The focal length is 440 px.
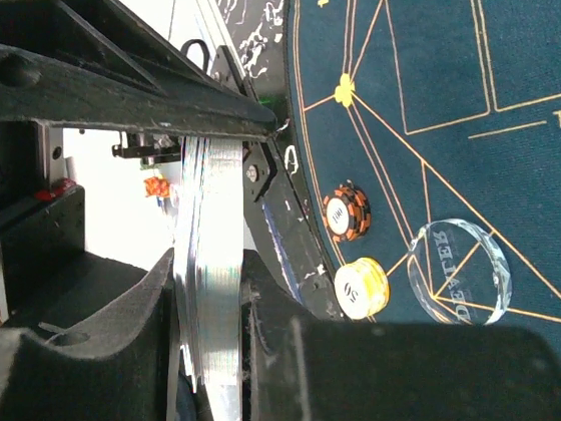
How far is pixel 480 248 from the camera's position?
0.804 feet

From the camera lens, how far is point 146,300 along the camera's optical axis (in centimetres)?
9.2

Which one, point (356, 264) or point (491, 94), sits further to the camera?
point (356, 264)

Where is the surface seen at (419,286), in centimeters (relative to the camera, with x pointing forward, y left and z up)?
(28.5, -8.7, -4.8)

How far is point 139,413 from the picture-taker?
7.4 cm

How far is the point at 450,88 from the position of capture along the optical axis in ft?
0.82

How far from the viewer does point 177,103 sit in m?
0.13

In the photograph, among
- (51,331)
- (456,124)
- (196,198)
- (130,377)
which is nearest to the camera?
(130,377)

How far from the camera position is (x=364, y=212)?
32.4cm

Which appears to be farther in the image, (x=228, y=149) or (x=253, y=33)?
(x=253, y=33)

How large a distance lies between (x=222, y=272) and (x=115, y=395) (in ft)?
0.18

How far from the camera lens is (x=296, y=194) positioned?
439mm

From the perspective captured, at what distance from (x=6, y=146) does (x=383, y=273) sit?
0.826ft

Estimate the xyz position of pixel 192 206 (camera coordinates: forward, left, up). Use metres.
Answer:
(0.123, 0.025, 0.001)

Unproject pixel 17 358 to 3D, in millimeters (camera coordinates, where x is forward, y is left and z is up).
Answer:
(37, 24, -14)

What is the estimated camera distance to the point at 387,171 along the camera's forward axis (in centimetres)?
30.3

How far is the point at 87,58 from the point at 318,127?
25.4 centimetres

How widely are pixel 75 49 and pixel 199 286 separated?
0.09m

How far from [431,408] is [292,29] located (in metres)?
0.39

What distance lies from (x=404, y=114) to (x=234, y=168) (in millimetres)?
179

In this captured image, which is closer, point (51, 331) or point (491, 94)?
point (51, 331)

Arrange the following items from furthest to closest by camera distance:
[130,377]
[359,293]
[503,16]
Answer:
[359,293], [503,16], [130,377]

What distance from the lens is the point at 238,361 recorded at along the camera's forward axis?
0.12 m
